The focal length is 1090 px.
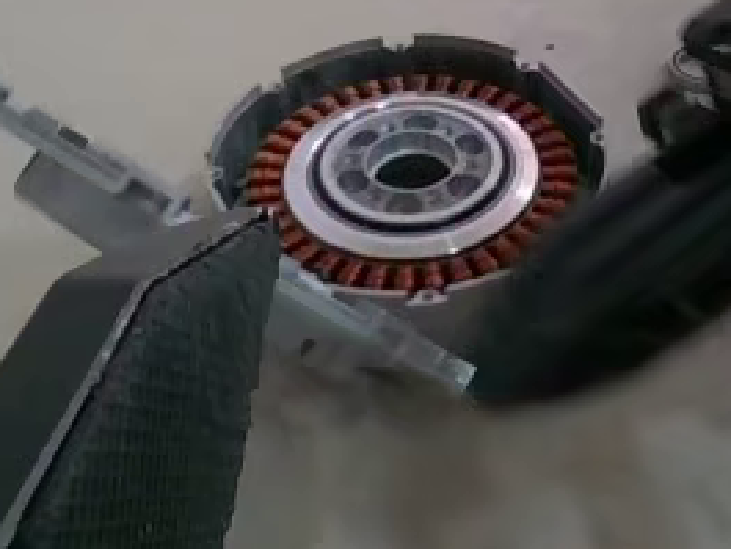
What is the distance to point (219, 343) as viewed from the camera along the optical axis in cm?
9.3

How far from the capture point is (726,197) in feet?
0.600

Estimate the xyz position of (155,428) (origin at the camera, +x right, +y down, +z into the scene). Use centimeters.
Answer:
(-1.4, 1.0, 8.0)

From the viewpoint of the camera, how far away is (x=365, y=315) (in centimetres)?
19.2

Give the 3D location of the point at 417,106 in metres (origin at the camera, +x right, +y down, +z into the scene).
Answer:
(0.010, -0.032, 0.207)

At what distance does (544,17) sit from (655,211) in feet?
0.475

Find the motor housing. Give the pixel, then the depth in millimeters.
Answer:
[409,183], 204 millimeters

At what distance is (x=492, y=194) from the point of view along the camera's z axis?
19.5 cm

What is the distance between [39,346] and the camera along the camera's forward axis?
7.8 cm

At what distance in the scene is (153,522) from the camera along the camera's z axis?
0.263ft

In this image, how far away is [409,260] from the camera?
190mm

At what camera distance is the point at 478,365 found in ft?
0.637

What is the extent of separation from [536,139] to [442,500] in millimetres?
70

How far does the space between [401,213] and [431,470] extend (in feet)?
0.170

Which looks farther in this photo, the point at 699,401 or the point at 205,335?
the point at 699,401

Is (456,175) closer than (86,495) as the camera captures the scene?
No

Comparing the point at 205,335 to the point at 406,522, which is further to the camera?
the point at 406,522

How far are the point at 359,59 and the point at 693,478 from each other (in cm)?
10.5
